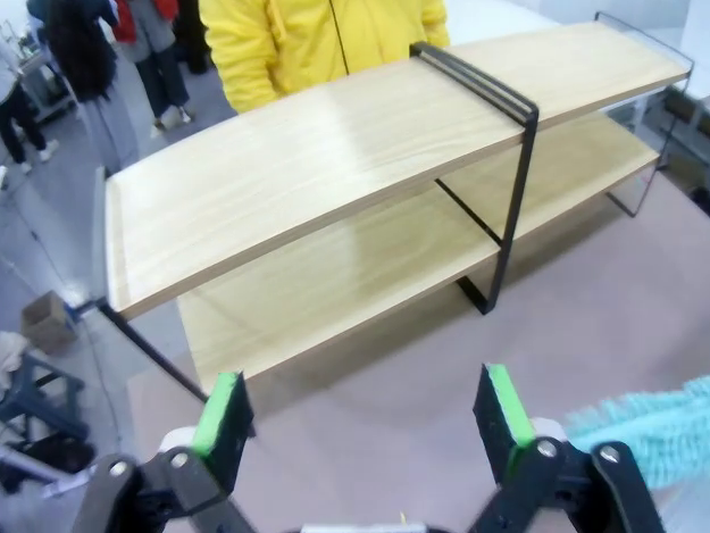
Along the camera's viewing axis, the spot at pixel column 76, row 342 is 175 centimetres out.
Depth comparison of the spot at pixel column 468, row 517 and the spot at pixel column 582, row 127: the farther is the spot at pixel column 582, row 127.
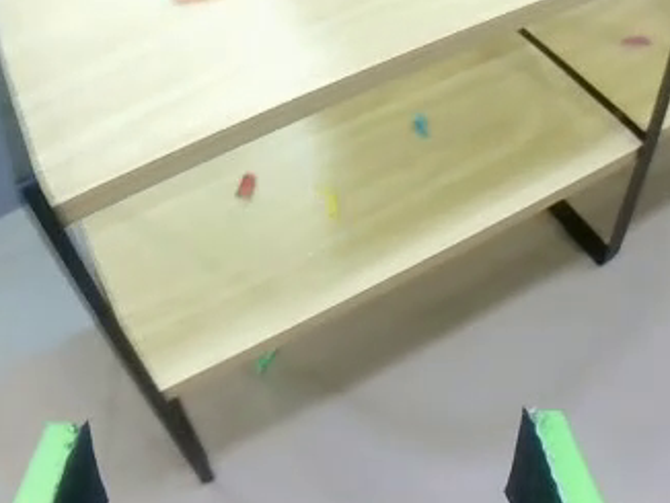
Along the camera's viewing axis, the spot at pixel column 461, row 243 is 50 centimetres out.
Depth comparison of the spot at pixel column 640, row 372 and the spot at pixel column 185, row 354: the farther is the spot at pixel column 640, row 372.
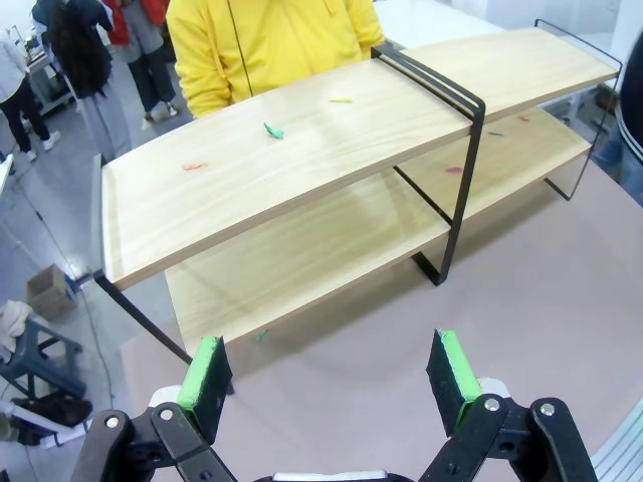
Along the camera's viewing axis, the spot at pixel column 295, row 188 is 32 centimetres out.
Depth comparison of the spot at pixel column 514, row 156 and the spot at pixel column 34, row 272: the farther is the spot at pixel column 34, row 272.
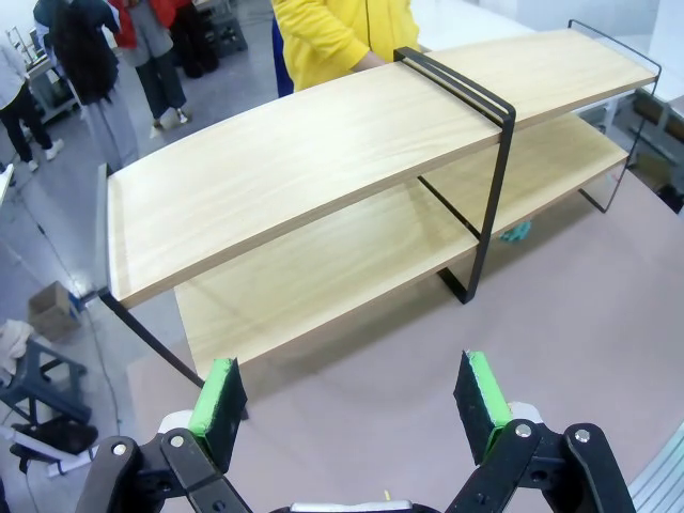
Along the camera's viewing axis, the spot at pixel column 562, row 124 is 63 centimetres out.
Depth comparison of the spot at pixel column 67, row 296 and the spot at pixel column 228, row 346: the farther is the spot at pixel column 67, row 296.
